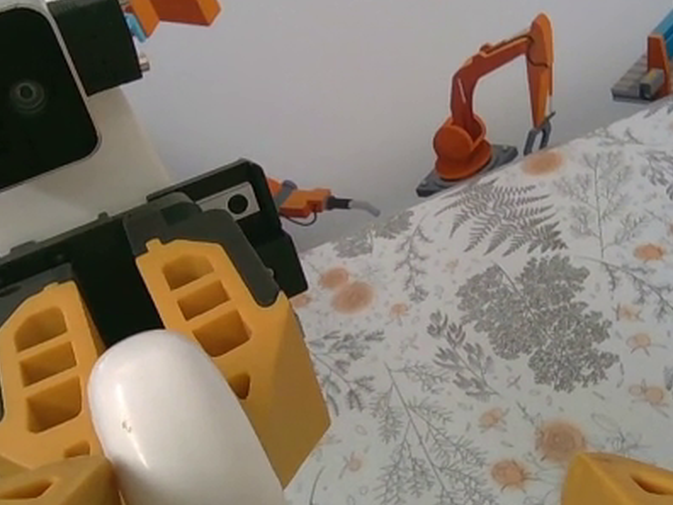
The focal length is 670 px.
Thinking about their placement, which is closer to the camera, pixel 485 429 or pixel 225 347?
pixel 225 347

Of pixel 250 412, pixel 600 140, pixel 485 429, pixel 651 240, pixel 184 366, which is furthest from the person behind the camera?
pixel 600 140

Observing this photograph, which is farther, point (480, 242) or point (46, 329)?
point (480, 242)

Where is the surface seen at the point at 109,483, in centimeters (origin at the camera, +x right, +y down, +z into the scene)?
(-3.1, 3.1, 9.1)

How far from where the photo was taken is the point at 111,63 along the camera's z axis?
0.167 meters

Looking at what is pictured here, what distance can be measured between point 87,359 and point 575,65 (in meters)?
0.710

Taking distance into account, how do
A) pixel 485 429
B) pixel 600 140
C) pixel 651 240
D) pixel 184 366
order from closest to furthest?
1. pixel 184 366
2. pixel 485 429
3. pixel 651 240
4. pixel 600 140

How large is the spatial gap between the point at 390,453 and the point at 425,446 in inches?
1.02

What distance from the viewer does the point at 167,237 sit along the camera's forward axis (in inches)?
6.48

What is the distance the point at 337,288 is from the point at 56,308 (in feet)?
1.617

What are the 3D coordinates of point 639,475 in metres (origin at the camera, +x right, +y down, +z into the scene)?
(0.038, 0.028, 0.084)

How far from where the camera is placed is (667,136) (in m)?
0.635

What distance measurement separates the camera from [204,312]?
150 millimetres

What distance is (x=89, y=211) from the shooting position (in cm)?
18.9

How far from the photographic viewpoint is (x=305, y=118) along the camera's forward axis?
0.710m

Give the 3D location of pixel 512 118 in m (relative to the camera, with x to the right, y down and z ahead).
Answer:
(0.199, -0.152, 0.754)

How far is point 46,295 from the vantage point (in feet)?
0.506

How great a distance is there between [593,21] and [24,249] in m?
0.685

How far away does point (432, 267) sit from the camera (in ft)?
2.004

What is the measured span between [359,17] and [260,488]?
0.627 metres

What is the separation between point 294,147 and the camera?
2.379 feet

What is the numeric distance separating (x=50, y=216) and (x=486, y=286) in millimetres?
433

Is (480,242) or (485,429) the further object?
(480,242)
